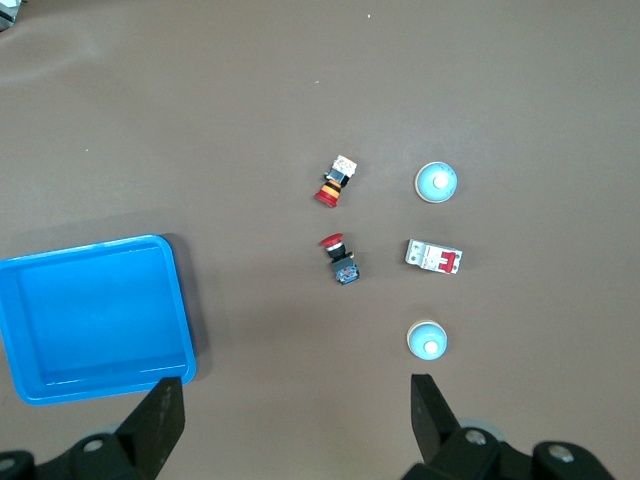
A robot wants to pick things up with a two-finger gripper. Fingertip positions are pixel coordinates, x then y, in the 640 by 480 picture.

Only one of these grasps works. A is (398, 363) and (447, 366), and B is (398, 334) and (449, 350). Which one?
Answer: B

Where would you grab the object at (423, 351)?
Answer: [[404, 348], [447, 326]]

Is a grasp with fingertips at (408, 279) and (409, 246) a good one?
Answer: No

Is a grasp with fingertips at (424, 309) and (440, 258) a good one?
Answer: No

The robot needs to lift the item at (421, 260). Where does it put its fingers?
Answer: [[427, 273], [436, 237]]

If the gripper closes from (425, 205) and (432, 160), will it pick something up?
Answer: Yes

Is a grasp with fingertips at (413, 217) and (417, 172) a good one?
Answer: No

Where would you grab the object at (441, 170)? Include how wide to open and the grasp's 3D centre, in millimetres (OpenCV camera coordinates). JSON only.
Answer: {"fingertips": [[429, 158], [439, 208]], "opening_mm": 80, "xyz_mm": [177, -92, 611]}

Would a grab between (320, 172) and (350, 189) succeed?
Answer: Yes

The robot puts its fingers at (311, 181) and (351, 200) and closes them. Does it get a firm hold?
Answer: Yes

